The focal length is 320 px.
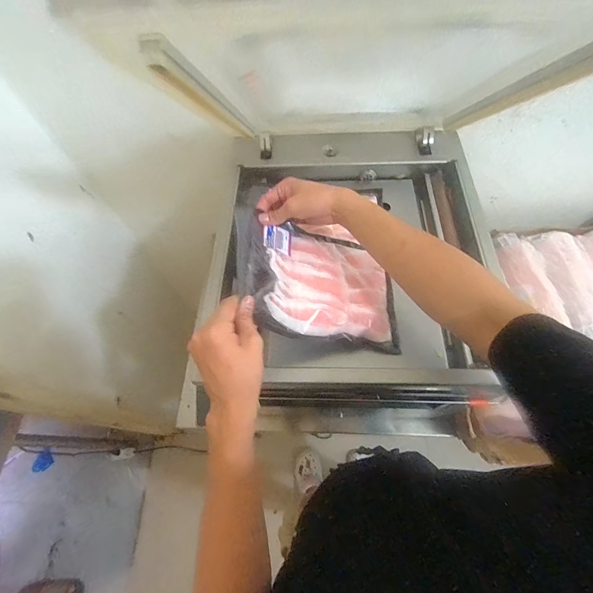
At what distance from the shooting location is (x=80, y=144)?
812 millimetres

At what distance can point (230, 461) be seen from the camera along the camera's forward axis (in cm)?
36.9

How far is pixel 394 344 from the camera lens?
1.689ft

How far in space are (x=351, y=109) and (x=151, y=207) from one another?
0.73 m

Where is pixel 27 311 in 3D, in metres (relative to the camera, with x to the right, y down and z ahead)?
(-0.624, 0.034, 0.745)

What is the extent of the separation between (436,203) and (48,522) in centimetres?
212.7

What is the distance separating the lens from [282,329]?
45.7cm

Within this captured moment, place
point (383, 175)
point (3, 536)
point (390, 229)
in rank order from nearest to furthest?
point (390, 229)
point (383, 175)
point (3, 536)

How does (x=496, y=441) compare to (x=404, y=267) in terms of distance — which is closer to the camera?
(x=404, y=267)

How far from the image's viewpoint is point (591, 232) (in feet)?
2.86

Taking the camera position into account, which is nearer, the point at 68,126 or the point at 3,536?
the point at 68,126

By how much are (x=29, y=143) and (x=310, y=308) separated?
0.75 metres

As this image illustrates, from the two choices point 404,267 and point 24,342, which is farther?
point 24,342

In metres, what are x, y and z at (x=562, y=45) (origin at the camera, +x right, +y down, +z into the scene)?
(0.267, -0.252, 0.322)

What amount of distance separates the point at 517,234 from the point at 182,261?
1.13 meters

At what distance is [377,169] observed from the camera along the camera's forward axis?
671 millimetres

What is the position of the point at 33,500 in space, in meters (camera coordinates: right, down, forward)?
(-1.282, 0.992, 1.564)

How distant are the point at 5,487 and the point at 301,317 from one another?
79.08 inches

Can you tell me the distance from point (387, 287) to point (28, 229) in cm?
79.9

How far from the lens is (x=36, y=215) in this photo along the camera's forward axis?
29.67 inches

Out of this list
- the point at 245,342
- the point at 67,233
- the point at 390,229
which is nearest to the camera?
the point at 245,342

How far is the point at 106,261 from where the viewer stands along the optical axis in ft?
3.28

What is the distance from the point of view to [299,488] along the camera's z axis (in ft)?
4.56
